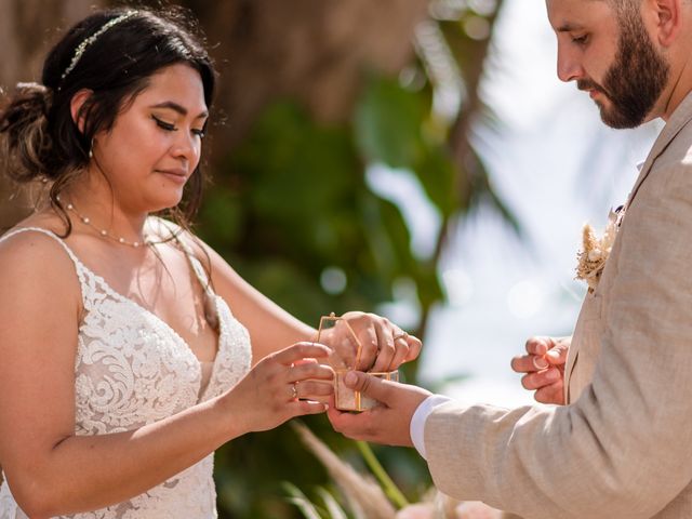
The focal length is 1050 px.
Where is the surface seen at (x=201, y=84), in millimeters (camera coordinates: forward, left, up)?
(3164, 436, 527)

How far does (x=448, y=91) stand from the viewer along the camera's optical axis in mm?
9305

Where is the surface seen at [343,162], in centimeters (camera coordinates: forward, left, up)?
(716, 2, 66)

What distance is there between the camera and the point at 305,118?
23.9 ft

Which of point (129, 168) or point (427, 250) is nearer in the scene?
point (129, 168)

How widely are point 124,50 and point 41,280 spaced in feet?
2.37

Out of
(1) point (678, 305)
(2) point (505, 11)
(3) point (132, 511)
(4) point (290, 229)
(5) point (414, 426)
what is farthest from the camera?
(2) point (505, 11)

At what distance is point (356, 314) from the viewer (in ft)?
10.0

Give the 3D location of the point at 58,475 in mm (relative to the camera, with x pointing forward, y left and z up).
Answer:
(2596, 711, -534)

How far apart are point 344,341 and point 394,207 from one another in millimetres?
4236

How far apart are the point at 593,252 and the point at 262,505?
4.43m

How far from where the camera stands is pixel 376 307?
7.02 metres

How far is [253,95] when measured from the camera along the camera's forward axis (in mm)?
7441

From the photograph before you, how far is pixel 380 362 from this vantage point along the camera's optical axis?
9.36 ft

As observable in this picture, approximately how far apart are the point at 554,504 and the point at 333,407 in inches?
26.1

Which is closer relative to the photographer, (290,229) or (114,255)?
(114,255)

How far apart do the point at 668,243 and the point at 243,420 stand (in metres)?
1.14

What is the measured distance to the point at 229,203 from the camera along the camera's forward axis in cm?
689

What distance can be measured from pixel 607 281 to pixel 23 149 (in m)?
1.83

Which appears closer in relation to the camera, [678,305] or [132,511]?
[678,305]

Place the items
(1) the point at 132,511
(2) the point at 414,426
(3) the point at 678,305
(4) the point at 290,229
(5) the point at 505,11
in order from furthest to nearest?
(5) the point at 505,11
(4) the point at 290,229
(1) the point at 132,511
(2) the point at 414,426
(3) the point at 678,305

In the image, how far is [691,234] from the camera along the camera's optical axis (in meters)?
1.95

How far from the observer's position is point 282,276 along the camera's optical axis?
6508mm
